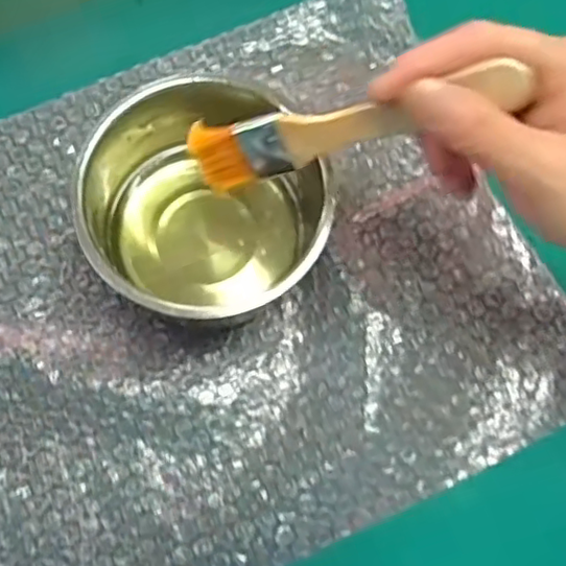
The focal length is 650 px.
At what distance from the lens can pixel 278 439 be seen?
0.342m

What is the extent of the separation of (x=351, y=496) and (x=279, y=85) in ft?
0.796

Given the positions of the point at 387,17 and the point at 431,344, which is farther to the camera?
the point at 387,17

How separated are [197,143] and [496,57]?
128mm

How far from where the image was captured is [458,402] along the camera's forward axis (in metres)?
0.355

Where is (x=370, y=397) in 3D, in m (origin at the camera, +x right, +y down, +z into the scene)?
(0.044, 0.059, 0.340)

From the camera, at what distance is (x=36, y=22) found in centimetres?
48.9

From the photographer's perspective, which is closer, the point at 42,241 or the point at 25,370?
the point at 25,370

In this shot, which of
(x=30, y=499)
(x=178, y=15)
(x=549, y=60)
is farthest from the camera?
(x=178, y=15)

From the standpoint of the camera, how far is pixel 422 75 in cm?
25.7

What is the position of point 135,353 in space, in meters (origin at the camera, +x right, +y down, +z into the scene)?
(-0.080, 0.038, 0.347)

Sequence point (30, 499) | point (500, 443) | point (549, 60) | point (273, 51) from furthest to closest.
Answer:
point (273, 51) > point (500, 443) > point (30, 499) > point (549, 60)

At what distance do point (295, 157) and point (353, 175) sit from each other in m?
0.093

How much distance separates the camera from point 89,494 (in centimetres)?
32.7

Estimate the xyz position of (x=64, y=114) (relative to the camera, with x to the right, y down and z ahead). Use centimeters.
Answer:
(-13.3, -10.2, 38.8)

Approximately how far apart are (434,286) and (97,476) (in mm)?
204

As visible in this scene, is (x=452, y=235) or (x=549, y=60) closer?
(x=549, y=60)

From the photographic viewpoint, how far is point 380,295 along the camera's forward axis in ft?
1.163

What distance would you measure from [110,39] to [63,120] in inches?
5.95

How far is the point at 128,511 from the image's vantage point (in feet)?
1.068

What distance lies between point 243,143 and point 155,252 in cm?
8.6

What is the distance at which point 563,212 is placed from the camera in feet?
0.848

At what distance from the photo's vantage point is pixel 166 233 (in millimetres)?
364
